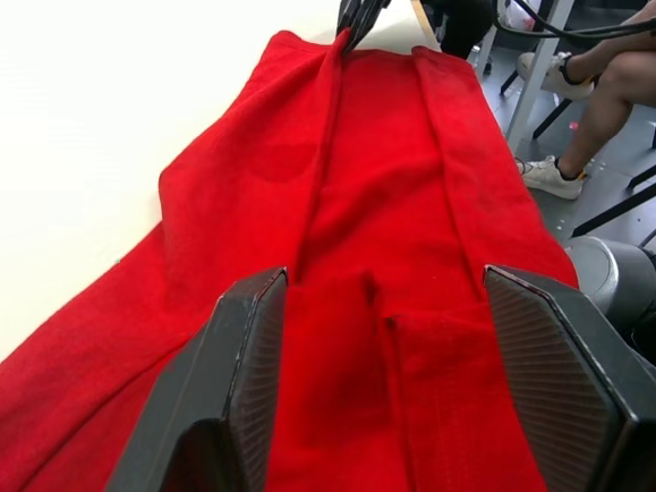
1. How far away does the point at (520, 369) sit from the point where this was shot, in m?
roughly 0.08 m
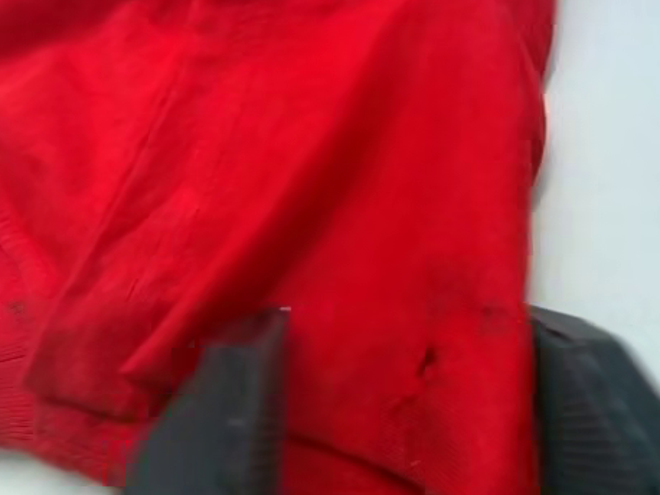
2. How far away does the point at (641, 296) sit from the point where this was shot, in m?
roughly 0.10 m
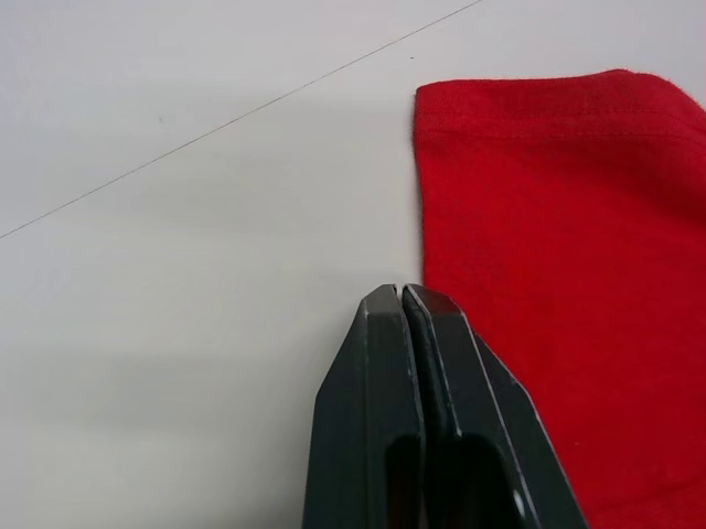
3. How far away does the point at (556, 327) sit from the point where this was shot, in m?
roughly 0.09 m
